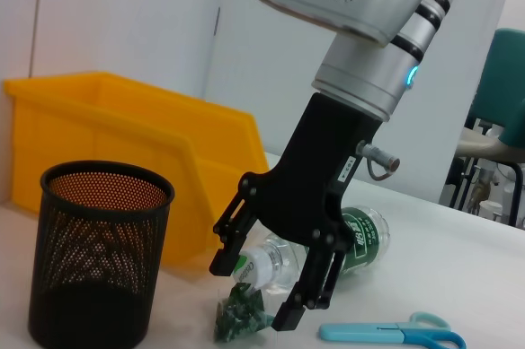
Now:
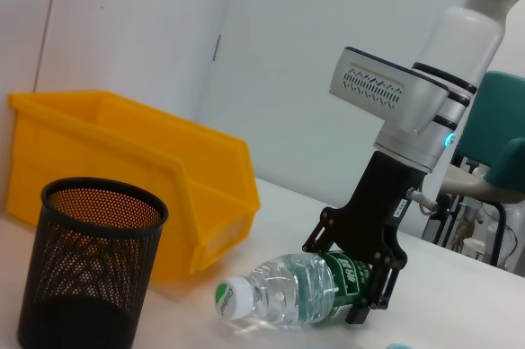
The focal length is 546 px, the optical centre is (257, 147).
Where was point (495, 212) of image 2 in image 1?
[511, 172]
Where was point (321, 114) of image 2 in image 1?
hidden
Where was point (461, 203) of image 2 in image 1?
[476, 165]
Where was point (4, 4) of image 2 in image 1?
out of view
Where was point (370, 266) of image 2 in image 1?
moved
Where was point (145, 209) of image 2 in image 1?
[150, 190]
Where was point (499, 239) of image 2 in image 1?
[516, 200]
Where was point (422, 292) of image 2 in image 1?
[443, 258]
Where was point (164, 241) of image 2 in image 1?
[175, 222]
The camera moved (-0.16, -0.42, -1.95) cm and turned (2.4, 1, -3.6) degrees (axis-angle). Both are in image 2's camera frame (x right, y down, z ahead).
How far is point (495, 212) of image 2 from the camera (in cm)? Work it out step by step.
Match in image 1: (511, 172)
Lens distortion: small
Corrected for the turn = (511, 172) rotated by (-2.4, -1, 3.6) degrees = (498, 210)
Parallax in x = 498 − 495 = 3 px, too small to triangulate
Estimated depth ≈ 168.1 cm
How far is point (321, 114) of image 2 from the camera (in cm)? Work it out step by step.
Match in image 1: hidden, so can't triangulate
Estimated depth ≈ 86.1 cm
